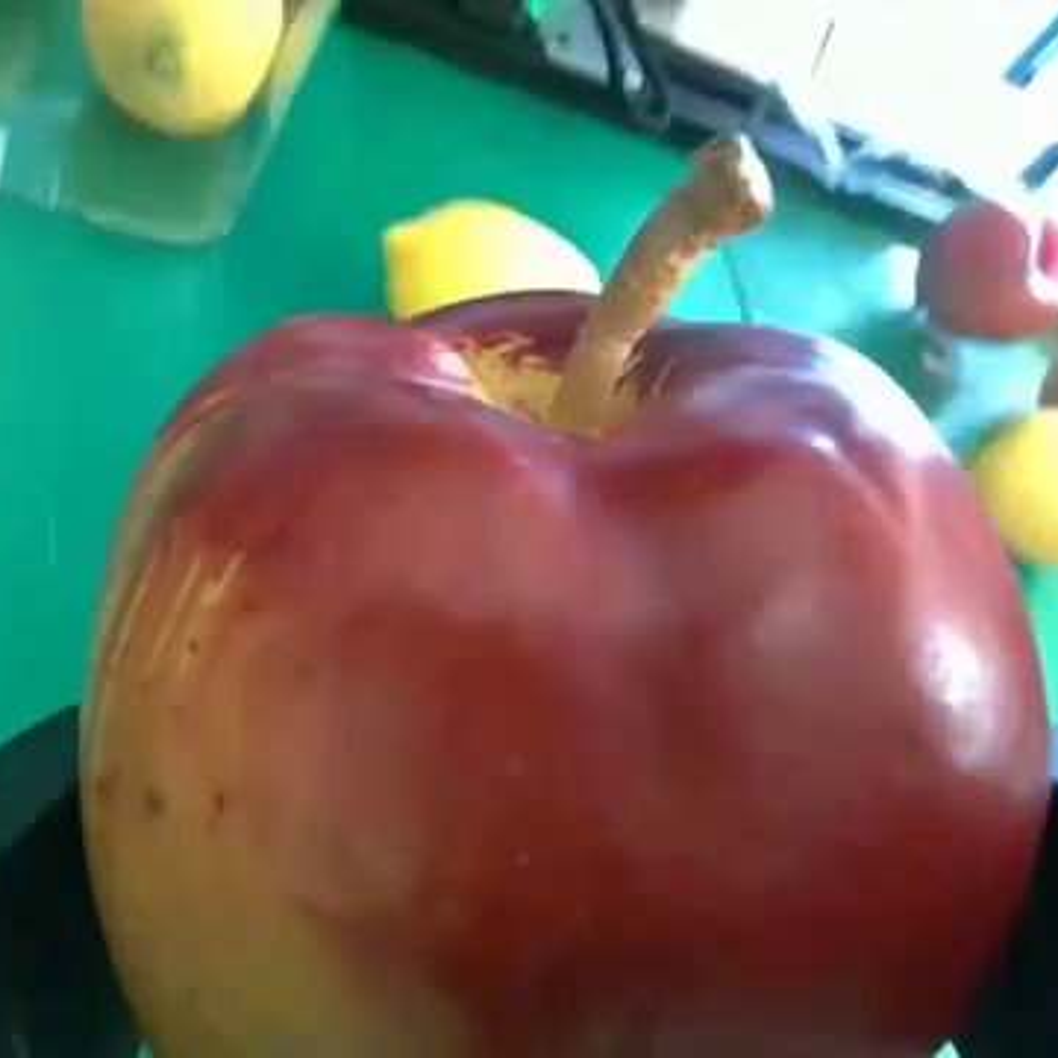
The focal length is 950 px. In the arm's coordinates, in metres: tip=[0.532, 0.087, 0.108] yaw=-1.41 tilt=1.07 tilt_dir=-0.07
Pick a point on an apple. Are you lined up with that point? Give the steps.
Apple: pixel (1000, 260)
Spot straight below the gripper: (549, 687)
Offset right in the image ≈ 0.264 m
Offset up in the image ≈ 0.287 m
Image right, in the arm's axes = (cos(yaw), sin(yaw)) = (cos(-1.41), sin(-1.41)) = (0.160, -0.987)
Image up, in the arm's axes = (-sin(yaw), cos(yaw)) = (0.987, 0.160)
Move = offset right · image right + offset up · image up = 0.264 · (0.160, -0.987) + 0.287 · (0.987, 0.160) = (0.326, -0.215) m
New position = tip + move = (0.532, 0.087) + (0.326, -0.215) = (0.858, -0.128) m
Length of the move = √(0.326² + (-0.215)²) = 0.391 m
Lined up (within 0.02 m)? 0.391 ≥ 0.02, so no
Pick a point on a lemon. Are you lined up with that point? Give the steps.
Lemon: pixel (471, 251)
Spot straight below the gripper: (549, 687)
Offset right in the image ≈ 0.017 m (measured in the arm's xy plane; from this camera angle, the point appears left of the landing spot)
Offset up in the image ≈ 0.168 m
Image right, in the arm's axes = (cos(yaw), sin(yaw)) = (cos(-1.41), sin(-1.41)) = (0.160, -0.987)
Image up, in the arm's axes = (-sin(yaw), cos(yaw)) = (0.987, 0.160)
Move = offset right · image right + offset up · image up = 0.017 · (0.160, -0.987) + 0.168 · (0.987, 0.160) = (0.169, 0.010) m
New position = tip + move = (0.532, 0.087) + (0.169, 0.010) = (0.701, 0.097) m
Length of the move = √(0.169² + 0.010²) = 0.169 m
Lined up (within 0.02 m)? 0.169 ≥ 0.02, so no
